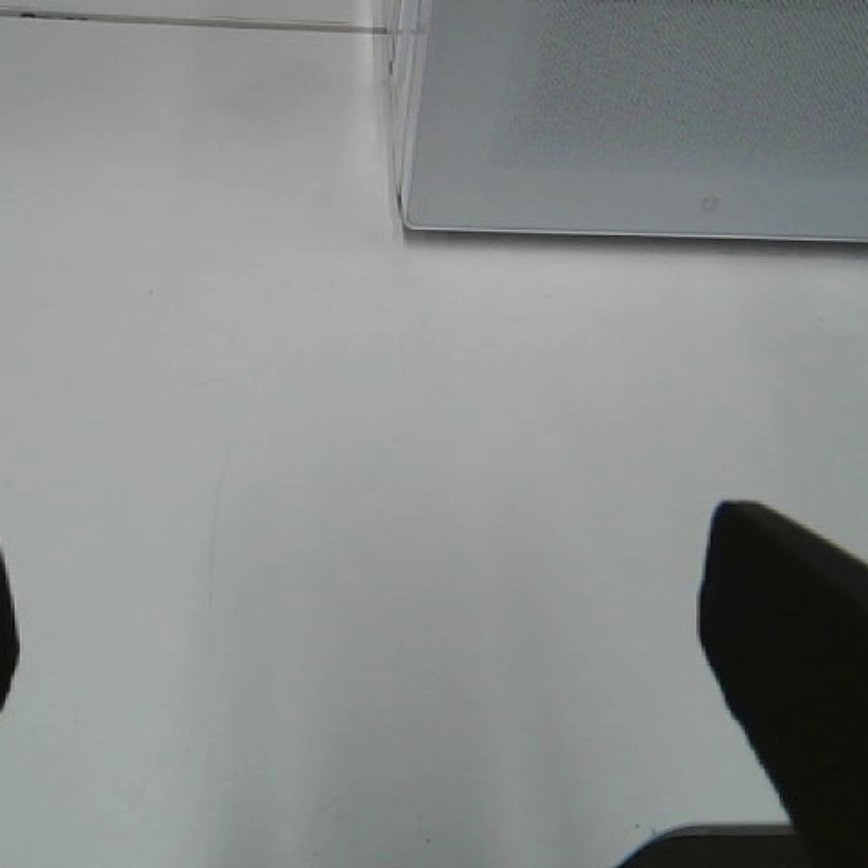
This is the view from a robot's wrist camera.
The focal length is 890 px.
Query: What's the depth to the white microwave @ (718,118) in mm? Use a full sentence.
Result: Looking through the camera, the white microwave is about 466 millimetres away.
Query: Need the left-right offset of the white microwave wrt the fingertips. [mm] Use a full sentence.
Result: With respect to the gripper tips, the lateral displacement of the white microwave is 191 millimetres to the right.
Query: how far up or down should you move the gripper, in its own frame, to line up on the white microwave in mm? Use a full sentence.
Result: Measured in the wrist cam image, the white microwave's vertical distance from the end effector's aim line is 41 millimetres up.
